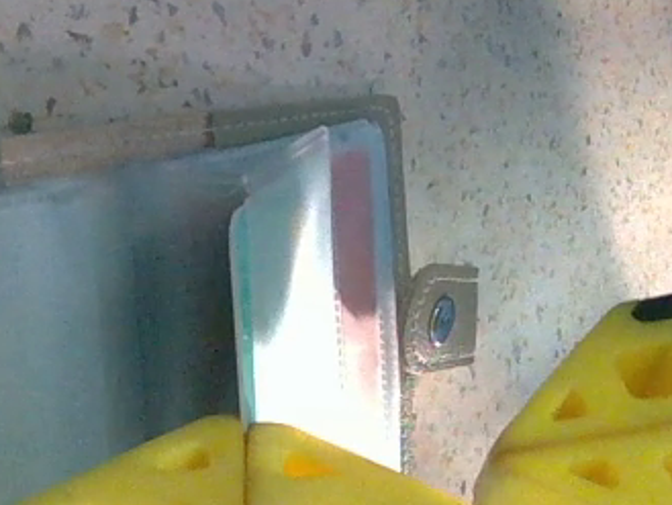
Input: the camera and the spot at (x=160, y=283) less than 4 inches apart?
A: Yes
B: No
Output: B
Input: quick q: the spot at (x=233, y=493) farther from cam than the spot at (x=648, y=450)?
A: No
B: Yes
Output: A
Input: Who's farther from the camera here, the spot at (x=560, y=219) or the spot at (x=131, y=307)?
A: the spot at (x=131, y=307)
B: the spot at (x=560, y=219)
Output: B
